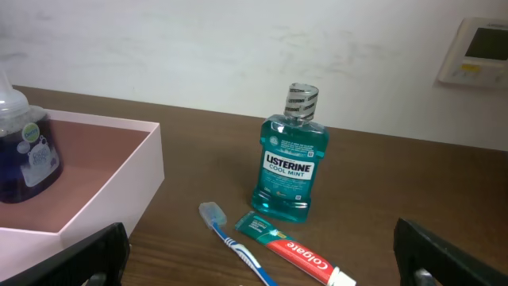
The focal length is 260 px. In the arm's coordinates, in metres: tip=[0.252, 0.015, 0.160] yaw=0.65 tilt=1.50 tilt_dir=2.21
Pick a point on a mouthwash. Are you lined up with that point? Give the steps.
Mouthwash: at (290, 168)
Where the gripper would land if it went straight down: below the image
Offset right in the image ≈ 0.052 m
Offset up in the image ≈ 0.179 m
Image right, in the arm's axes = (cos(yaw), sin(yaw)) = (cos(0.65), sin(0.65)) = (0.796, 0.605)
Image up, in the arm's axes = (-sin(yaw), cos(yaw)) = (-0.605, 0.796)
Move = offset right × image right + offset up × image up = 0.052 × (0.796, 0.605) + 0.179 × (-0.605, 0.796) = (-0.067, 0.174) m
Goal = tip + move = (0.252, 0.015) + (-0.067, 0.174) = (0.185, 0.189) m
Length of the move = √((-0.067)² + 0.174²) = 0.186 m
Lined up (within 0.02 m)? 0.186 ≥ 0.02, so no
